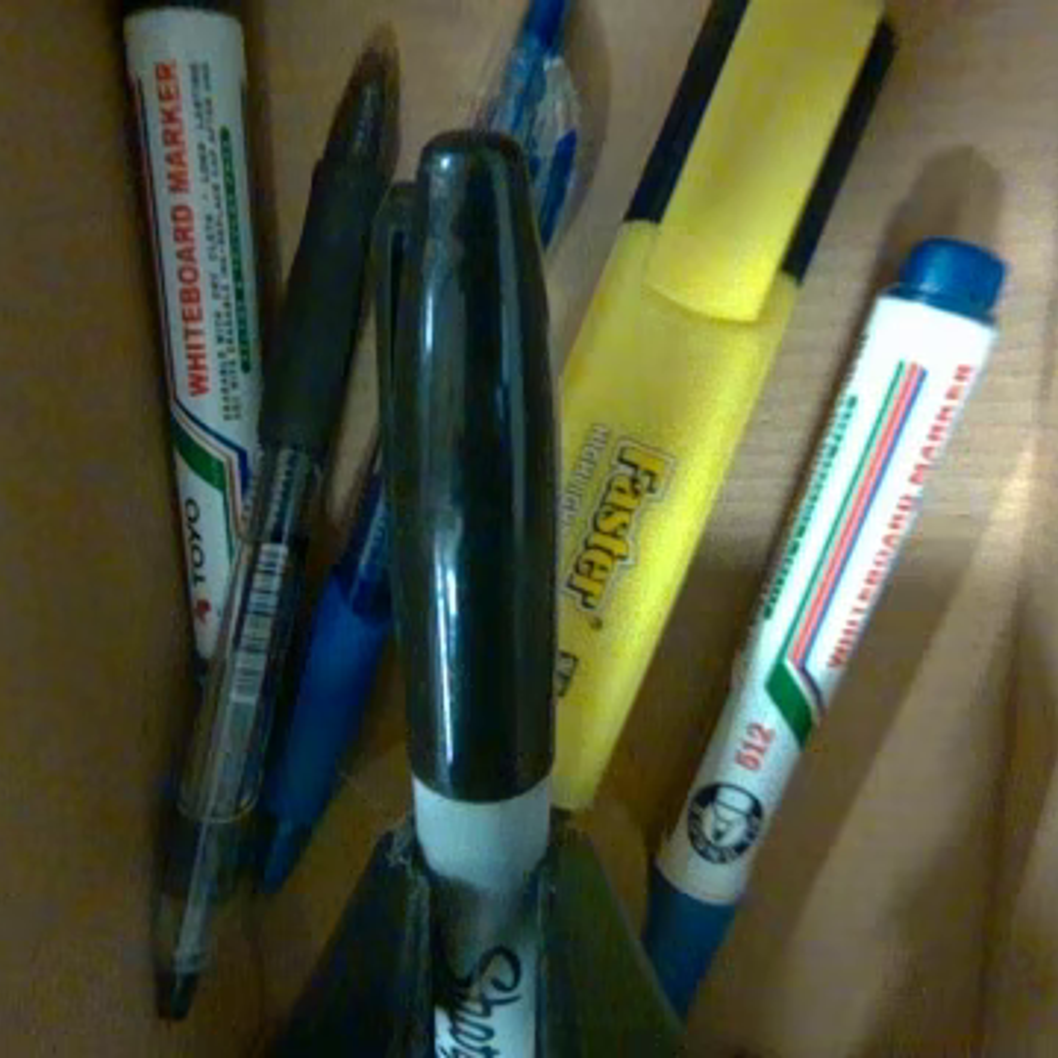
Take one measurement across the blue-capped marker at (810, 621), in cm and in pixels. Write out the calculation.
Actual size: about 1.4 cm
Edge pixels: (762, 600), (856, 642)
Size in pixels = sqrt((856 - 762)^2 + (642 - 600)^2) = 103 px
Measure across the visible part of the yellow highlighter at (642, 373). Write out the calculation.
Actual size: about 2.4 cm
Edge pixels: (573, 345), (748, 416)
Size in pixels = sqrt((748 - 573)^2 + (416 - 345)^2) = 189 px
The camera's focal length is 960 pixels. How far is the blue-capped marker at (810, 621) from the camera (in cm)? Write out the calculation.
Distance = focal length * actual size / size in pixels = 960 * 1.4 / 103 = 13.0 cm
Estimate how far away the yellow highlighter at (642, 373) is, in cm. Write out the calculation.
Distance = focal length * actual size / size in pixels = 960 * 2.4 / 189 = 12.2 cm
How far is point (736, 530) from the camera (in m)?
0.15
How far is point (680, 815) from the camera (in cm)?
15.0
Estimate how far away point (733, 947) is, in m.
0.17
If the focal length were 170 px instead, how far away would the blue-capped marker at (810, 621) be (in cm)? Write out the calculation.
Distance = focal length * actual size / size in pixels = 170 * 1.4 / 103 = 2.3 cm
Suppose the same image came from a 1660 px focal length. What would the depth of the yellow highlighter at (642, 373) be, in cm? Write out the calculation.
Distance = focal length * actual size / size in pixels = 1660 * 2.4 / 189 = 21.1 cm
